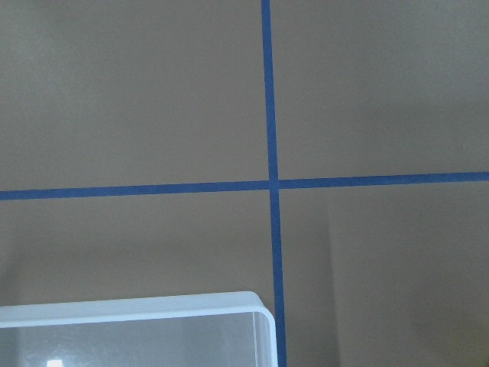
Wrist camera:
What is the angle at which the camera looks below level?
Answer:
85°
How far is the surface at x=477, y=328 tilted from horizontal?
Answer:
0°
